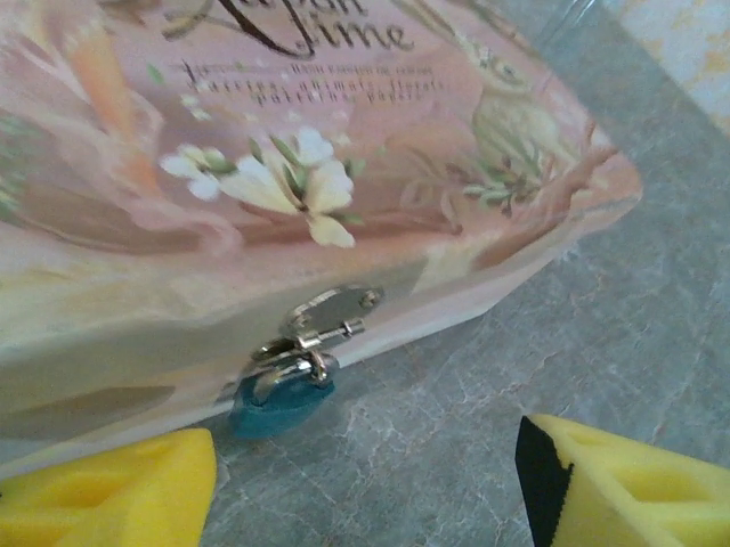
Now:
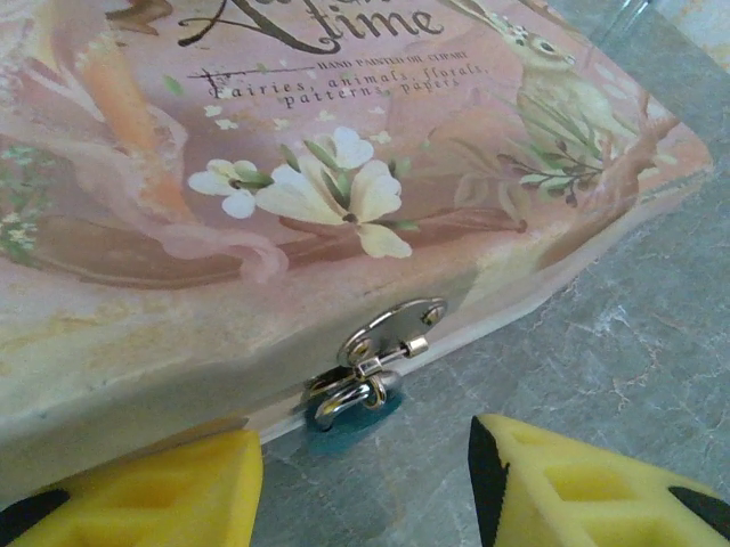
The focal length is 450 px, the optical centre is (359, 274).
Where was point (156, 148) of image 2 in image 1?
moved
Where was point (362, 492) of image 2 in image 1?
[392, 361]
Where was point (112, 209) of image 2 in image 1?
moved
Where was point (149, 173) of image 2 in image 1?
moved
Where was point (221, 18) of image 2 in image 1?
moved
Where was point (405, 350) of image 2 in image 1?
on the gripper
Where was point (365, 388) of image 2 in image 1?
on the gripper
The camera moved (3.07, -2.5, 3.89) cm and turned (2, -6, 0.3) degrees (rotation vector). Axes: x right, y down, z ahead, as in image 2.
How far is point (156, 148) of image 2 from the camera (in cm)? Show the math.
Same point in image 1: it moved, so can't triangulate
Estimated depth ≈ 7.0 cm
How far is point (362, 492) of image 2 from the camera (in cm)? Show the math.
Same point in image 1: (392, 361)
Lens distortion: small
Without the rotation = (392, 361) rotated by (-2, 6, -0.3) degrees = (441, 378)
Shift in y = 378 − 492 = -114 px
Pixels from centre = 378 − 274 = 104 px
Depth = (focal length × move down − pixels from centre × move ahead) ÷ shift = (450 × (-2.5) − 104 × 3.89) ÷ (-114) = (-1125 − 404.56) ÷ (-114) = -1529.56 ÷ (-114) = 13.4 cm
